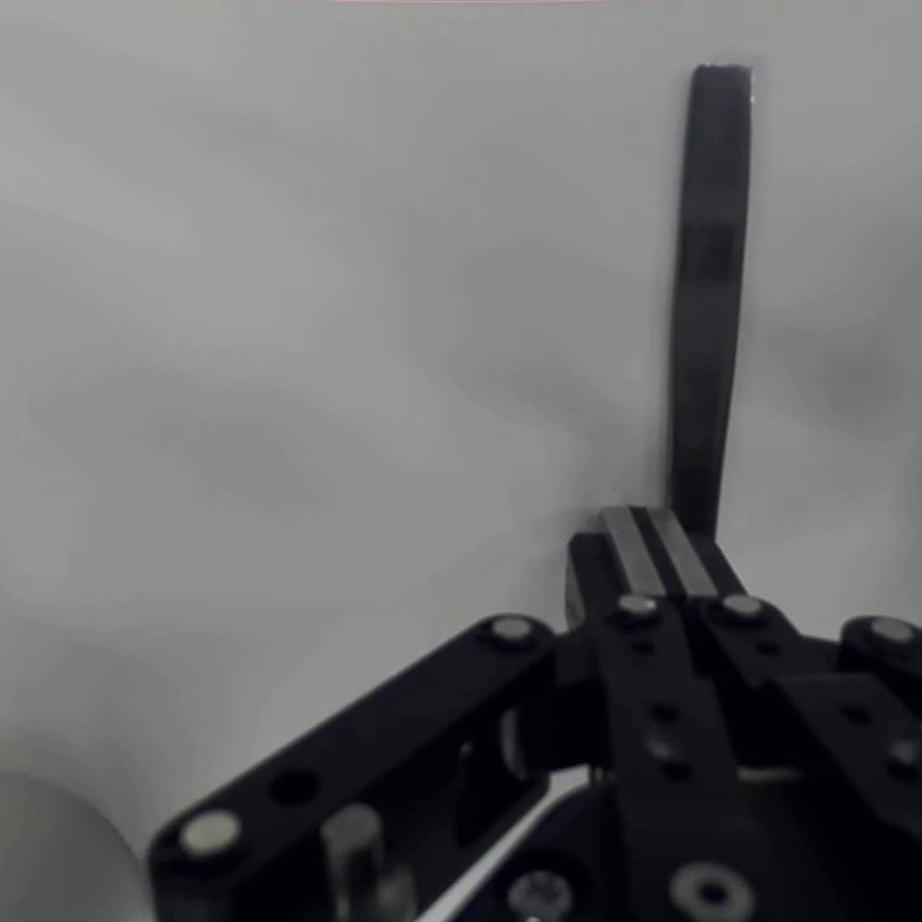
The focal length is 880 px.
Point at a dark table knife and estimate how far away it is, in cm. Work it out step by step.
Position in the image: (713, 255)
Opposite edges: (671, 298), (740, 303)
Span in the image = sqrt((740 - 671)**2 + (303 - 298)**2) = 69 px
Real span ~ 1.2 cm
Distance = focal length * real span / span in the image = 880 * 1.2 / 69 = 15.3 cm
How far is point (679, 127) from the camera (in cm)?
15.1
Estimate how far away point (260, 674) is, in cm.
17.7
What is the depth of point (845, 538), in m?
0.167
